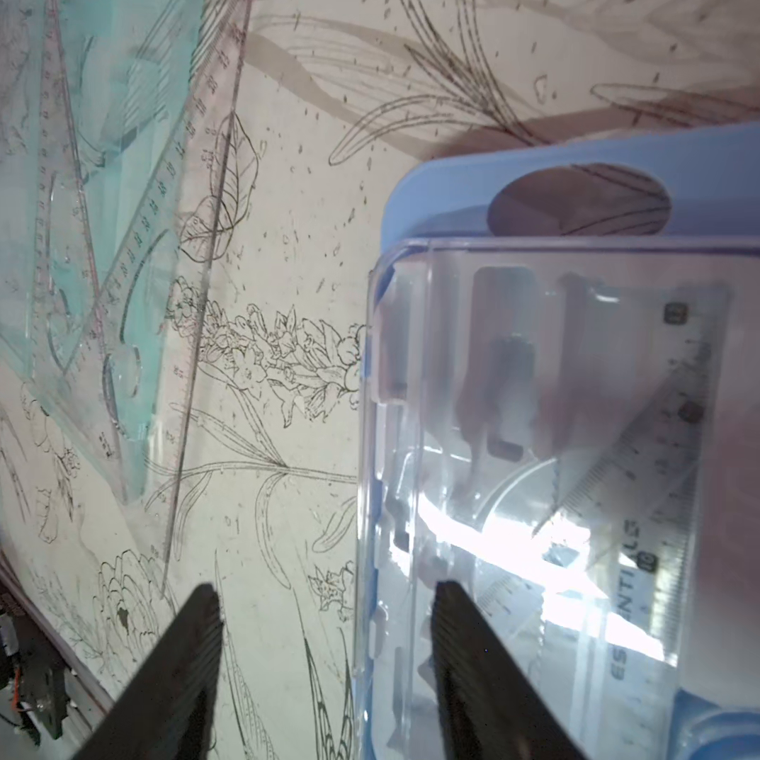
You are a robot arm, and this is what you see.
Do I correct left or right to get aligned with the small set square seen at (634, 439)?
Right
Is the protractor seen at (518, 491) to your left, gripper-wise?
No
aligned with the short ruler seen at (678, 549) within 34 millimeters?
No
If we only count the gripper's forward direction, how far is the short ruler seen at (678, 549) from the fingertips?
11 millimeters
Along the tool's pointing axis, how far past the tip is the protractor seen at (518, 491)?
32 millimeters
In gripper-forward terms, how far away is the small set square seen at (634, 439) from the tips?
24 millimeters
